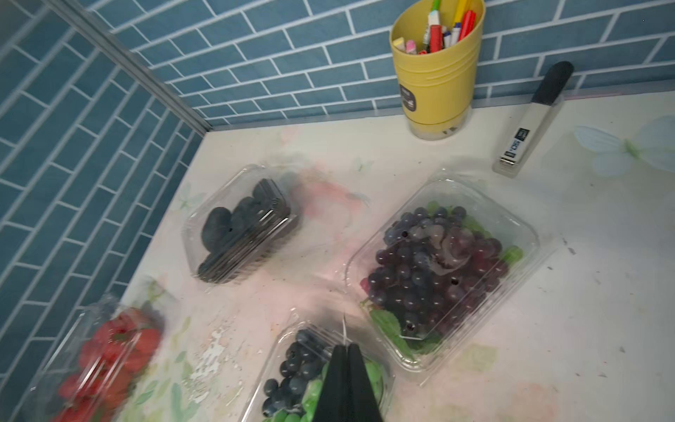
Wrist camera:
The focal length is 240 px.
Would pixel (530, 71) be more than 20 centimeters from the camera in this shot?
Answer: yes
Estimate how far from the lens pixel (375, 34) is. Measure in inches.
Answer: That's 16.1 inches.
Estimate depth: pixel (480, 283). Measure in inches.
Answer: 9.9 inches, roughly.
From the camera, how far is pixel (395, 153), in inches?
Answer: Maybe 17.8 inches.
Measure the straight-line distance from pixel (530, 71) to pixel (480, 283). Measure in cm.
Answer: My estimate is 34.5 centimeters.
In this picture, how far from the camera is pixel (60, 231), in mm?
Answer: The depth is 504 millimeters.
